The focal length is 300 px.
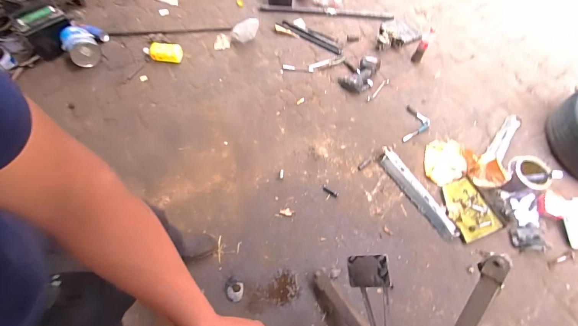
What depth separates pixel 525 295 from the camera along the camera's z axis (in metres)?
1.167

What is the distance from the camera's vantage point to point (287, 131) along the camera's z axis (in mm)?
1588

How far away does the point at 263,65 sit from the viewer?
1.804m

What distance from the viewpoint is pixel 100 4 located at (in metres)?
2.051

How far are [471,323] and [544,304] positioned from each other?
582mm

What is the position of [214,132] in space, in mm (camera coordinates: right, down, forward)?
(-395, -162, 1602)

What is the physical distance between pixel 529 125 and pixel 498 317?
962 millimetres

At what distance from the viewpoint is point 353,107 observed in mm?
1636

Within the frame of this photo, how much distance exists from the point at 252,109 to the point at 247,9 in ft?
2.813

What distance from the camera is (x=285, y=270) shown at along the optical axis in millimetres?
1233

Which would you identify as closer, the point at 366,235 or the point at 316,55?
the point at 366,235

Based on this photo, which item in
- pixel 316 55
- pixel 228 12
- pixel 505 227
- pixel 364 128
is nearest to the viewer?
pixel 505 227

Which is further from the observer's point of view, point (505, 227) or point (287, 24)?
point (287, 24)

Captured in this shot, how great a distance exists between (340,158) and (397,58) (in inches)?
30.97

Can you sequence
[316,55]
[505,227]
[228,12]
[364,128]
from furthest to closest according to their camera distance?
[228,12] → [316,55] → [364,128] → [505,227]

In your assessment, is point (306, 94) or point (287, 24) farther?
point (287, 24)

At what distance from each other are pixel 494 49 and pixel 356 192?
1280 millimetres

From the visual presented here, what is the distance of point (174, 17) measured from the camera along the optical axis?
2.040 meters

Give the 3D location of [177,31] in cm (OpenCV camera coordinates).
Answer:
(-73.1, -85.5, 196.2)

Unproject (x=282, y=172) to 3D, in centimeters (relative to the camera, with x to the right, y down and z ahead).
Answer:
(-3.1, 4.4, 146.7)

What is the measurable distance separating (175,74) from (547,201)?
1.974 m

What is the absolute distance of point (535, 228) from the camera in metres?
1.239

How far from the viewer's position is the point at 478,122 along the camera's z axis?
1.552 m
